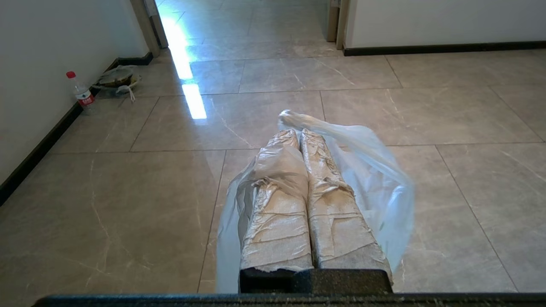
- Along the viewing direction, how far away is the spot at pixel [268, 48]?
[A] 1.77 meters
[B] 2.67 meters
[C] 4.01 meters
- A
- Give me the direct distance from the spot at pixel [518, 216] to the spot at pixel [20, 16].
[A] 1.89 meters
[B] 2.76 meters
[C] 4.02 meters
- A
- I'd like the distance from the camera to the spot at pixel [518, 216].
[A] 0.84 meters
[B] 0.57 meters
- A
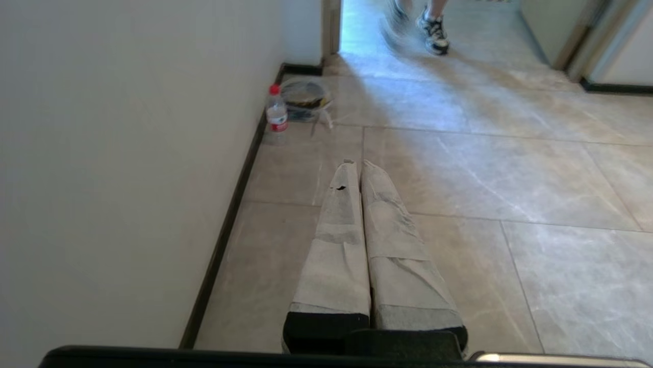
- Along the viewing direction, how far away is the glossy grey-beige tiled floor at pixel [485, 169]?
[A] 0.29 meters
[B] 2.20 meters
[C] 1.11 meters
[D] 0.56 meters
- C
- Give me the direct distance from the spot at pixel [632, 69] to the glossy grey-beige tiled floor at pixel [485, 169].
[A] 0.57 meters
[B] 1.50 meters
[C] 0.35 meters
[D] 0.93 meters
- D
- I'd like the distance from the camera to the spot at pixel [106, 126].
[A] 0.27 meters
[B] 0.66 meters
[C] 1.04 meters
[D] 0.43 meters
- D
